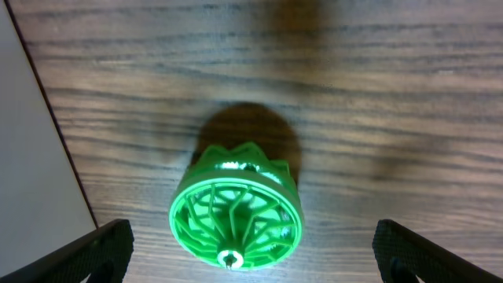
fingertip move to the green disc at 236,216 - left 0.4 centimeters, up 0.9 centimeters, back 0.1 centimeters
